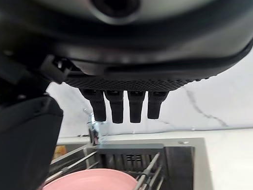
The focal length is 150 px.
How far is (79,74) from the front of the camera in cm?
7.7

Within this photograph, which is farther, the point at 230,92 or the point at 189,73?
the point at 230,92

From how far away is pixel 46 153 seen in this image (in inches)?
2.62

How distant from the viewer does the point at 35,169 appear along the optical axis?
6.2 cm

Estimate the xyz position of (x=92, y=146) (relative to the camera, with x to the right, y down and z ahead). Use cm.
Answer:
(-10.9, 16.6, 47.0)

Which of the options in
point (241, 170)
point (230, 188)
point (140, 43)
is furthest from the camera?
point (241, 170)

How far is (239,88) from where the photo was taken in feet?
1.294

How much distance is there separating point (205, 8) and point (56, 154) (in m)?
0.712

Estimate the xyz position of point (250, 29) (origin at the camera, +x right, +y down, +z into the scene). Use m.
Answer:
(0.043, -0.023, 0.050)

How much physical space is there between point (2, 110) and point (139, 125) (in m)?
0.515

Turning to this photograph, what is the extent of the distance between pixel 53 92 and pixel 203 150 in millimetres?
695

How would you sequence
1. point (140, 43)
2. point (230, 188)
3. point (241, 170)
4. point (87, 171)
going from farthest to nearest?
point (87, 171) > point (241, 170) > point (230, 188) > point (140, 43)

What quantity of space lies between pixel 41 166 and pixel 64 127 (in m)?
0.739

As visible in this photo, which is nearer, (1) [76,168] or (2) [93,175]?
(2) [93,175]

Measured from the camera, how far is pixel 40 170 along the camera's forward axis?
0.211 feet

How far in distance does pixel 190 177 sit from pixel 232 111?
23.9 centimetres

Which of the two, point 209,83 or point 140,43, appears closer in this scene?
point 140,43

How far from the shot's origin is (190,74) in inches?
2.40

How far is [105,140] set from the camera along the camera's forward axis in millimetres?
494

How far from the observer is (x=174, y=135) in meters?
0.464

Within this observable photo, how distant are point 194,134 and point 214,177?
0.708ft

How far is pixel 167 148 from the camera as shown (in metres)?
0.349

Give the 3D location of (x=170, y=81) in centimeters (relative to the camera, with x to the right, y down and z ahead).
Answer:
(2.1, -0.7, 7.0)
